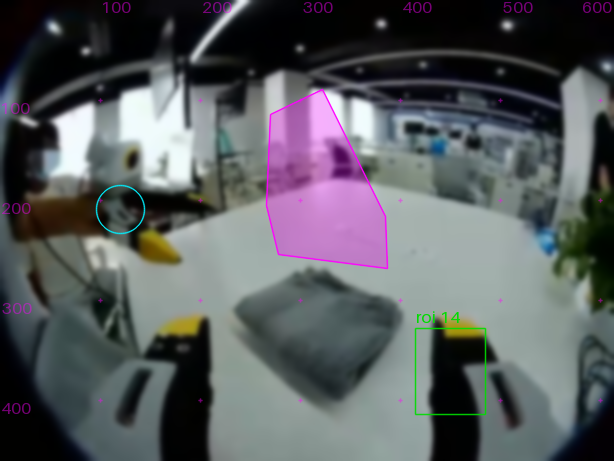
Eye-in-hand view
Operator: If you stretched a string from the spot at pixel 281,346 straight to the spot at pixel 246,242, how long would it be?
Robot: 38 cm
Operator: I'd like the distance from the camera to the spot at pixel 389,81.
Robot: 424 cm
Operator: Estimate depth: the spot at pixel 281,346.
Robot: 24 cm
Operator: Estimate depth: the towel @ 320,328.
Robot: 26 cm
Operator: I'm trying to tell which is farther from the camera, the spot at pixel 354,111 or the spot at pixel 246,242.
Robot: The spot at pixel 354,111
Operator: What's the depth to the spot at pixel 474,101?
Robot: 368 cm
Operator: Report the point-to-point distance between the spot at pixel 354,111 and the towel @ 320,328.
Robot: 663 cm
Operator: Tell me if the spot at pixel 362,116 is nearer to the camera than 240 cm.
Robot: Nope
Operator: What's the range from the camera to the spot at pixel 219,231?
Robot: 66 cm
